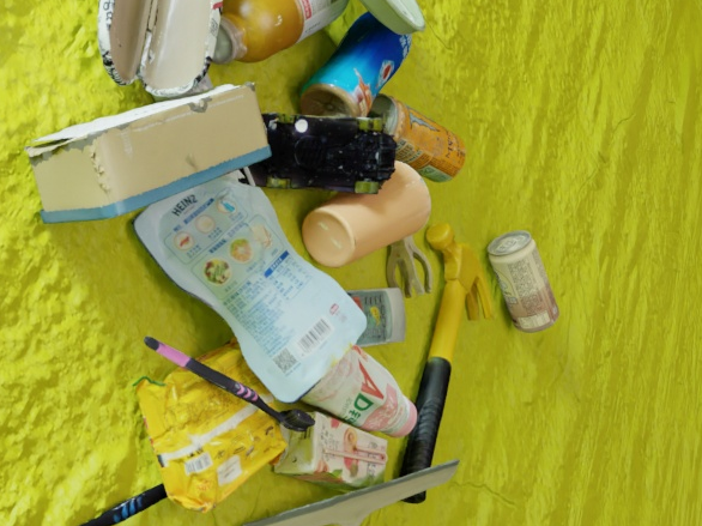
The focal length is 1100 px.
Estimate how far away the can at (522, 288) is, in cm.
133.5
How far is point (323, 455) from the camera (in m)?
0.952
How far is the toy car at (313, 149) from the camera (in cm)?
97.9
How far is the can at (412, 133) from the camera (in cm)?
114.6
